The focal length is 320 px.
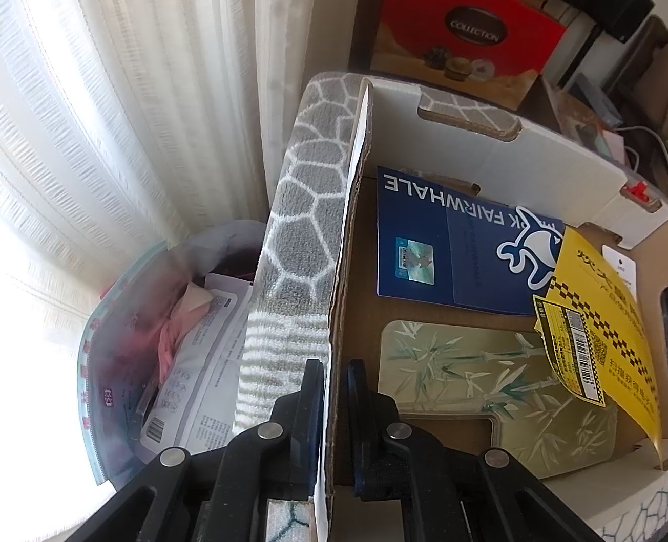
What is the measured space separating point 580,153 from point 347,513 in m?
0.211

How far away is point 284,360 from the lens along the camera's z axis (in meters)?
0.137

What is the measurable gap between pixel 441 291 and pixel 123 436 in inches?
16.56

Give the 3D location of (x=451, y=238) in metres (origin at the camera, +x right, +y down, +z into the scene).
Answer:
(0.060, -0.018, 0.156)

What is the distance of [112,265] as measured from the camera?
27.9 cm

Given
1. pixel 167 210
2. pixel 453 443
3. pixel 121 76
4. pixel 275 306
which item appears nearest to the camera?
pixel 453 443

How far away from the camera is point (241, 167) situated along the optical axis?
338mm

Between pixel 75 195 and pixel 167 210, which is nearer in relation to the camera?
pixel 75 195

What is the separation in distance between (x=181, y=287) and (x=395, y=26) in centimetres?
54.6

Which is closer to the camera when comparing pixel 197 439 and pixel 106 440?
pixel 106 440

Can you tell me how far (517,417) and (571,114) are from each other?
777mm

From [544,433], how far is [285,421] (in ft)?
0.418

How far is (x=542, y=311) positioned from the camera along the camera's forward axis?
13.5 cm

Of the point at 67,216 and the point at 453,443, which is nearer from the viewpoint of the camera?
the point at 453,443

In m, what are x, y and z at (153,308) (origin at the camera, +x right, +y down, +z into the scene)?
(-0.246, 0.048, 0.380)

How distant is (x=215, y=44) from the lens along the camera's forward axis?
7.45 inches

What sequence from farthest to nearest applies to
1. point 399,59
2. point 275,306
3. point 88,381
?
point 399,59
point 88,381
point 275,306

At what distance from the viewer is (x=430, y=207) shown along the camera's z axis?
6.29 inches

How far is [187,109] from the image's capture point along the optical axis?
23.3 cm

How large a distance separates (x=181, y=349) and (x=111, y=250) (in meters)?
0.197

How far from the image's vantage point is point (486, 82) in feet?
1.602

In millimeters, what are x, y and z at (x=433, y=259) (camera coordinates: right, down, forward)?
(48, -6, 148)

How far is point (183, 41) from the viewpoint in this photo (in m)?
0.169
